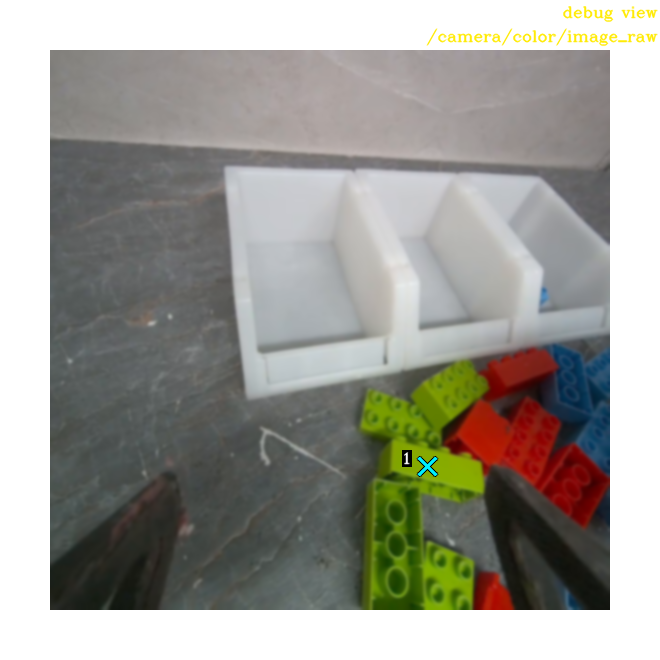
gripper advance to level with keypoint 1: 8.3 centimetres
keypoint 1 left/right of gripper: right
